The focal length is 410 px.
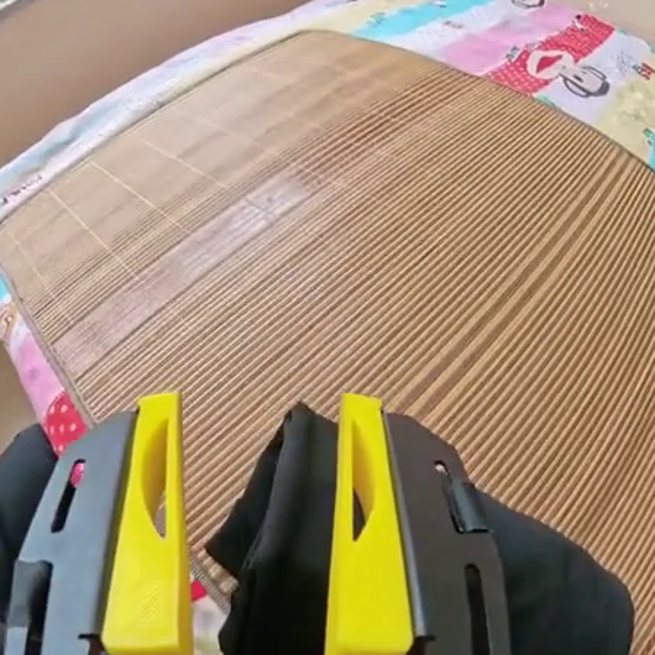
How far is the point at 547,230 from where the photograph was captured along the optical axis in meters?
0.382

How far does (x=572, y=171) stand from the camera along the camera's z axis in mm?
428

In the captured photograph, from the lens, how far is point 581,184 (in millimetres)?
416

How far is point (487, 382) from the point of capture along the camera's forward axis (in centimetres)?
30.1
